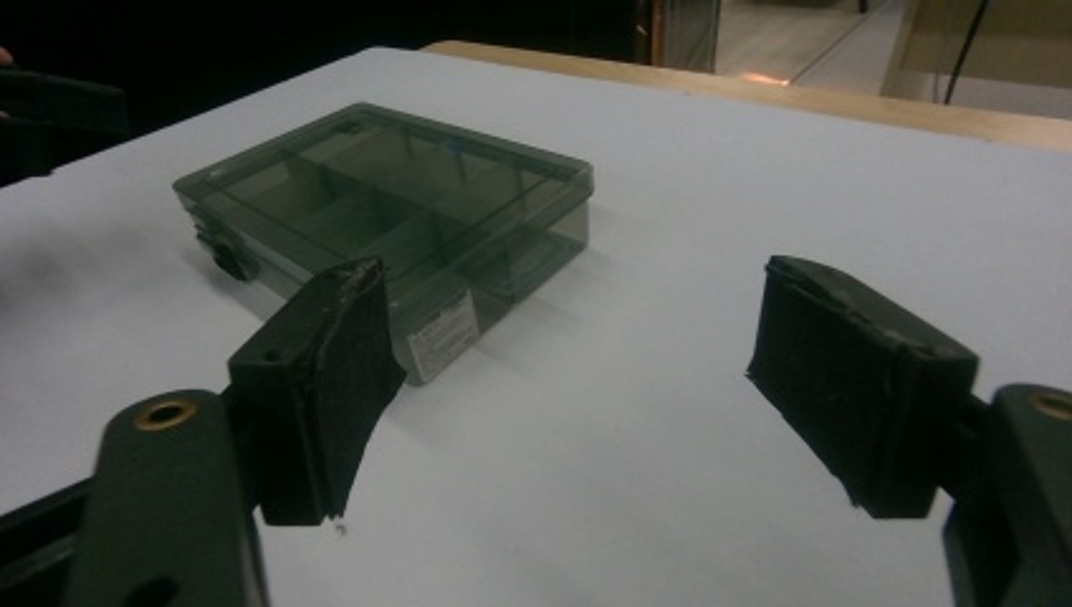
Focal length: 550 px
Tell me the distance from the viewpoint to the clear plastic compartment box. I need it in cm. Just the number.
24.5
